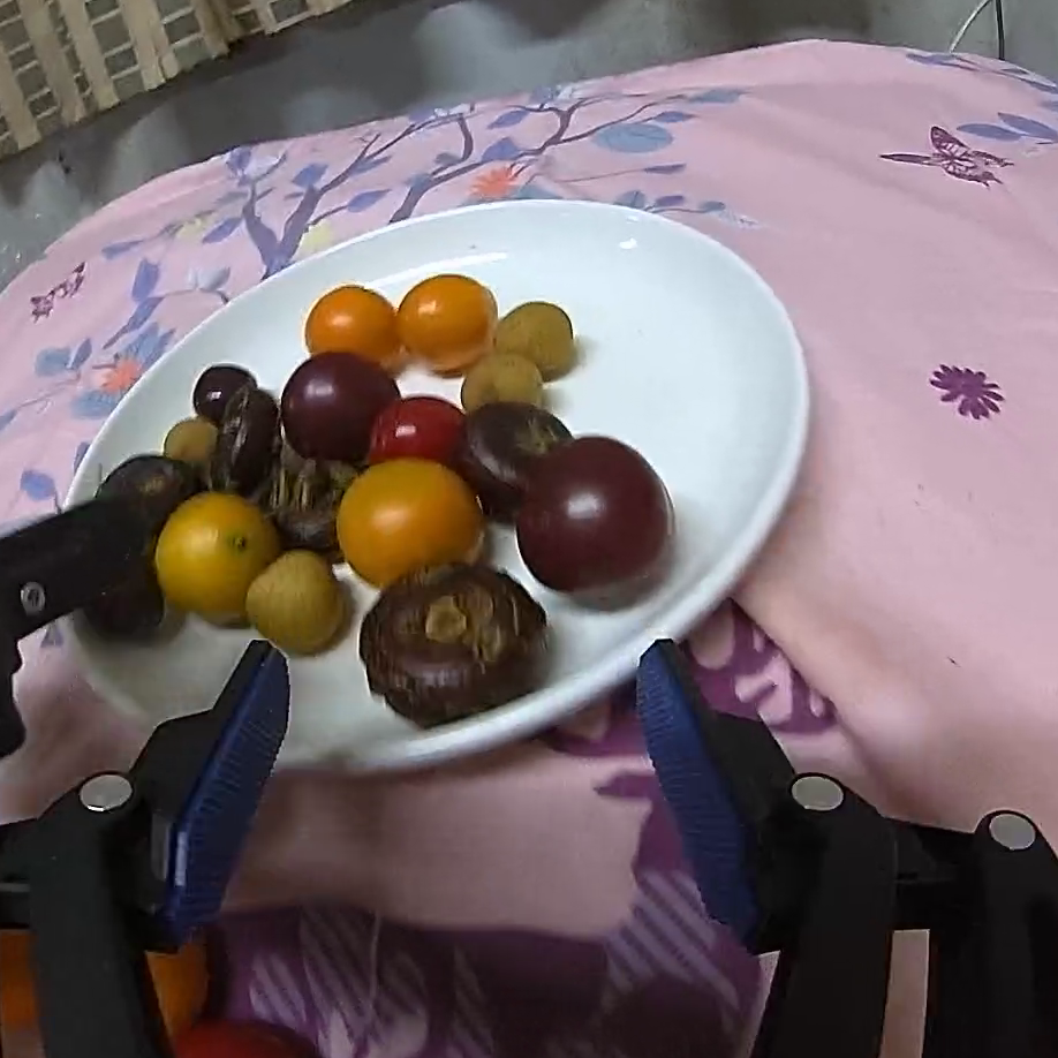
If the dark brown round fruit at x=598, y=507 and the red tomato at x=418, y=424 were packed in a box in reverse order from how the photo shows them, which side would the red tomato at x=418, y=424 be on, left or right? right
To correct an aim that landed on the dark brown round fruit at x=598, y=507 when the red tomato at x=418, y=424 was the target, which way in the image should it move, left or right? left
